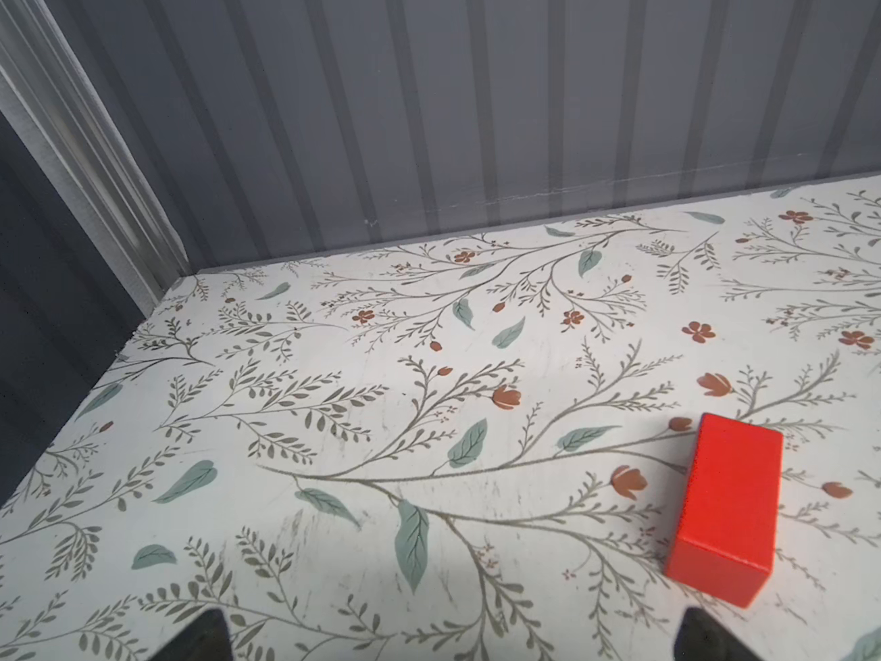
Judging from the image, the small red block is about 62 millimeters long.
